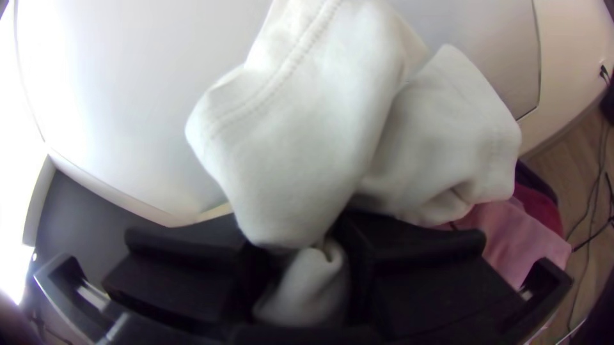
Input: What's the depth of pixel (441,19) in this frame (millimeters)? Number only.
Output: 283
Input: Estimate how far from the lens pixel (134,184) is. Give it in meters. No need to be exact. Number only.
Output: 0.86
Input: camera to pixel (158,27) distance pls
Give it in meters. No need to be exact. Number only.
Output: 0.30
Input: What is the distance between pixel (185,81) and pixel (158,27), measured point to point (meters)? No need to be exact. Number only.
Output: 0.14
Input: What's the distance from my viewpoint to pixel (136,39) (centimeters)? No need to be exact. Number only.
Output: 31
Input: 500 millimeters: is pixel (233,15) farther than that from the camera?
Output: no
